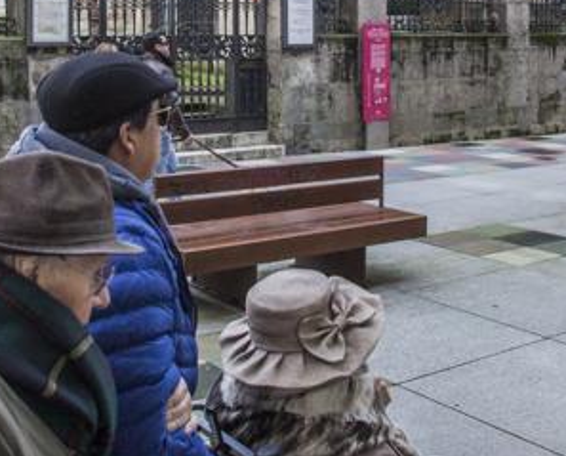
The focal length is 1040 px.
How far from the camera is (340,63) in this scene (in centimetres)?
1636

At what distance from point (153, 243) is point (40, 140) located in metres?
0.39

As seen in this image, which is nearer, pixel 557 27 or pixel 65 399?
pixel 65 399

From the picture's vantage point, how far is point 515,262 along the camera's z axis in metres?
8.38

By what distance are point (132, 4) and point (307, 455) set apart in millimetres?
12884

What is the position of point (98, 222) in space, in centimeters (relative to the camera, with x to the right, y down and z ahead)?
(-33, -1, 186)

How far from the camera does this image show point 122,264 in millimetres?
2336

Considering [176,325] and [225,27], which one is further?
[225,27]

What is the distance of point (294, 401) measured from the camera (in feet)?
8.16

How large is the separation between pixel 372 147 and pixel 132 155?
47.5 feet

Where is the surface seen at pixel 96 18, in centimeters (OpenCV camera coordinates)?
(-261, -293, 1457)

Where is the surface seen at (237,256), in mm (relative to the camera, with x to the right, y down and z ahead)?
(-281, 174, 6472)

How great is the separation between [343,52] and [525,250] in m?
8.17

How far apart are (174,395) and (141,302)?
220mm

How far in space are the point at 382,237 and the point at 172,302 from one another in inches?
196

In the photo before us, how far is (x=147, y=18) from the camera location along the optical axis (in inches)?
608

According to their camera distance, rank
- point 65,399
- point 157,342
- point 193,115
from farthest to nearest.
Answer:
point 193,115 > point 157,342 > point 65,399

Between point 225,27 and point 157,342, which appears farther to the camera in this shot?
point 225,27

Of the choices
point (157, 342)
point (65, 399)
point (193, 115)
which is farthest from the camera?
point (193, 115)

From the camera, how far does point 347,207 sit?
310 inches

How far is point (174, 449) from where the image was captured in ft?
7.32

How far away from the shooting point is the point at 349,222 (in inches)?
290

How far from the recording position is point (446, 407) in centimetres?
516
